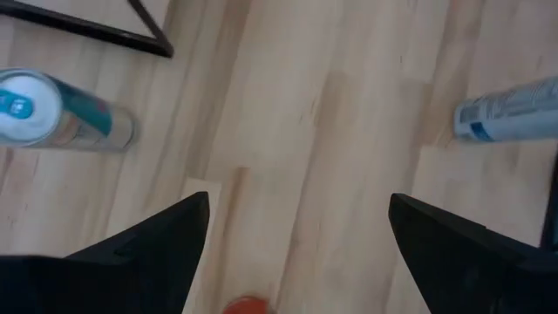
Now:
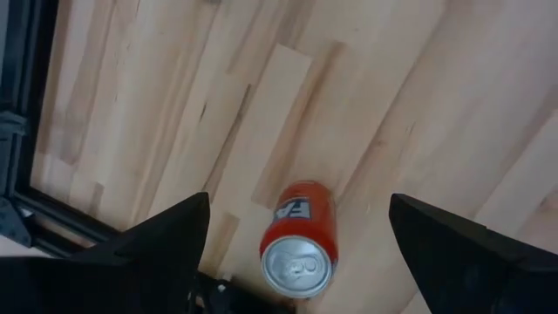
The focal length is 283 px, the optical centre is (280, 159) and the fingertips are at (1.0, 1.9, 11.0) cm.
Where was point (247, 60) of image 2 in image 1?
[160, 197]
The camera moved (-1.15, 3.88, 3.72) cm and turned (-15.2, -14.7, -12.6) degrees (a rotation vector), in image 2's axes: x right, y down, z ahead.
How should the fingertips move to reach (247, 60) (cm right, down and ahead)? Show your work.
Match in image 1: (160, 197)
Lens distortion: small
With the camera's turn undone = (160, 197) rotated by (15.2, 14.7, 12.6) degrees = (241, 104)
Shift in y = 104 - 60 = 44 px
Pixels from centre = 104 - 159 = -55 px
Depth = (focal length * move down - pixels from centre * move ahead) / shift = (283 * 3.88 - (-55) * 3.72) / 44 = (1098.04 - (-204.6)) / 44 = 1302.64 / 44 = 29.6 cm
Right of the camera = (x - centre x) * depth / focal length = (247 - 280) * 29.6 / 283 = -3.5 cm
Down from the camera = (y - centre y) * depth / focal length = (60 - 159) * 29.6 / 283 = -10.4 cm
From the fingertips = (right, down, depth) - fingertips = (-3.5, -10.4, 29.6) - (1.0, 1.9, 11.0) = (-4.5, -12.3, 18.6) cm
If I closed now, would that point be between the fingertips? no
